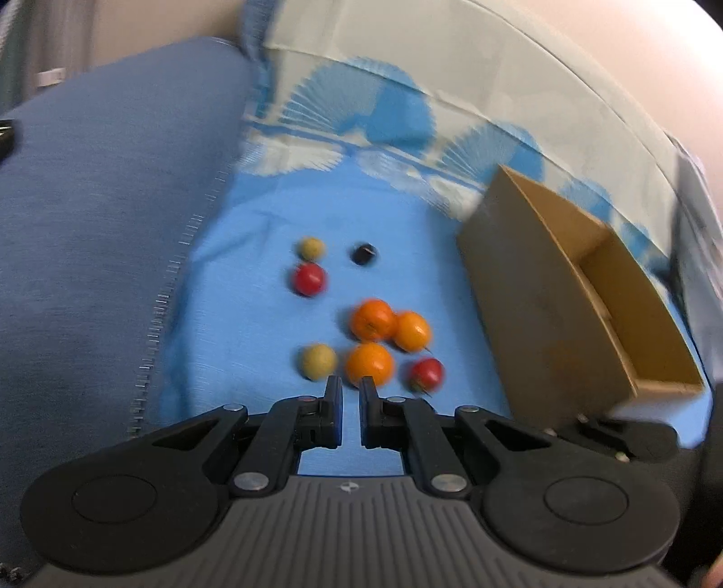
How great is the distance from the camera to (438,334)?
34.5 cm

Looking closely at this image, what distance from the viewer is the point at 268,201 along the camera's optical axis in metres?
0.39

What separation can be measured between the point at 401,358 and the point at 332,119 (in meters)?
0.43

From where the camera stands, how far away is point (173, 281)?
23.8 cm

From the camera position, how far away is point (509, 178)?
1.229 ft

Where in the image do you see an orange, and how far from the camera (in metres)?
(368, 363), 0.256 metres

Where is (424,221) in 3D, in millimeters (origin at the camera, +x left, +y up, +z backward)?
(-108, 121, -482)

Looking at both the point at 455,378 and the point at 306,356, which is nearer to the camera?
the point at 306,356

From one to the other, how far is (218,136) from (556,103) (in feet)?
2.17

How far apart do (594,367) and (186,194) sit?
1.163 ft

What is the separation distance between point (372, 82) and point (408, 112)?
8.5 centimetres

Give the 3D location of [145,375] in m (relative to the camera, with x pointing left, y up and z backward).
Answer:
(0.129, -0.045, -0.178)

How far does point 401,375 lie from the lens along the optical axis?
0.29 metres

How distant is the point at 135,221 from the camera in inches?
6.08

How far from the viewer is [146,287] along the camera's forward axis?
177 mm

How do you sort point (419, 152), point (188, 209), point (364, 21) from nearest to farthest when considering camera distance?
point (188, 209)
point (364, 21)
point (419, 152)

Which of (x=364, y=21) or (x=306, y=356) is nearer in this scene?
(x=306, y=356)

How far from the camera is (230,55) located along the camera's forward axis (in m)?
0.37
